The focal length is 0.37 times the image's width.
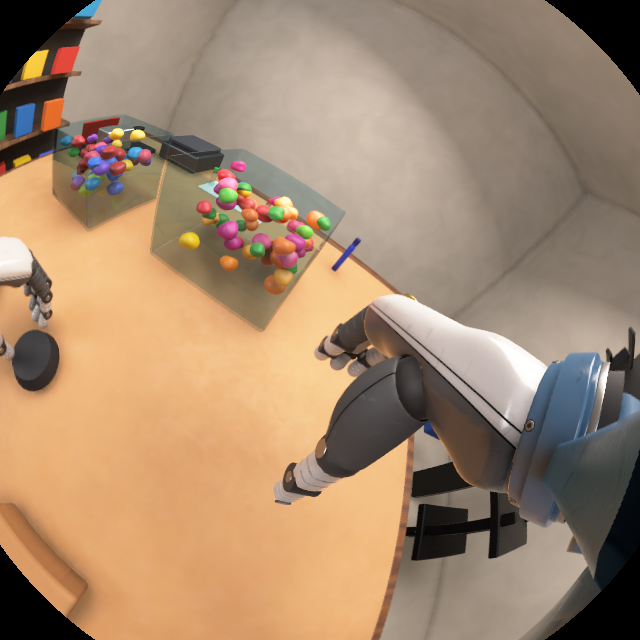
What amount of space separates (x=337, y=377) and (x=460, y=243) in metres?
2.42

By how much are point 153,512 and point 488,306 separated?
9.905 ft

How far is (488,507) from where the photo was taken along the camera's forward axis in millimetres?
996

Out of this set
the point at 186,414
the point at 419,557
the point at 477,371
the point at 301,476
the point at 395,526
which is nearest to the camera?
the point at 477,371

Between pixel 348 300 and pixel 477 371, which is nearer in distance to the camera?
pixel 477 371

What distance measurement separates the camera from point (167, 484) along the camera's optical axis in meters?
0.23

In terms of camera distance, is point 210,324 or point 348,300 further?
point 348,300

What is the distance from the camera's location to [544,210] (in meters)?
1.56

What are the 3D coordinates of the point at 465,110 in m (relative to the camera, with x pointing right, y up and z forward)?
(1.381, 1.988, 1.288)

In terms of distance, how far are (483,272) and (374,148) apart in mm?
1836

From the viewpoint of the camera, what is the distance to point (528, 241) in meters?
1.85

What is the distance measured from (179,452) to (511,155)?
119.73 inches

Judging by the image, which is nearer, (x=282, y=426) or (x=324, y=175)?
(x=282, y=426)

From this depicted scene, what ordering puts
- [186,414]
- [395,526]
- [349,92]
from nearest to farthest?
[186,414], [395,526], [349,92]

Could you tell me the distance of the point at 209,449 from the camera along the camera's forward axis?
0.998 feet

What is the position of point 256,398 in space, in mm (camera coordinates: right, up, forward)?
(-117, -144, 406)

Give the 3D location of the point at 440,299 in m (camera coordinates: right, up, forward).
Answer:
(1.496, 0.254, 2.659)

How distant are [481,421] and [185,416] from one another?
15.31 inches

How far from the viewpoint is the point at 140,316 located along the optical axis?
13.97 inches

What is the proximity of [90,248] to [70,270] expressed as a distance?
0.261 feet

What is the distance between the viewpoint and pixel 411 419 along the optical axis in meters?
0.09

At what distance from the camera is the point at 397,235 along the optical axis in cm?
233.6

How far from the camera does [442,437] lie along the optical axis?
7.6cm
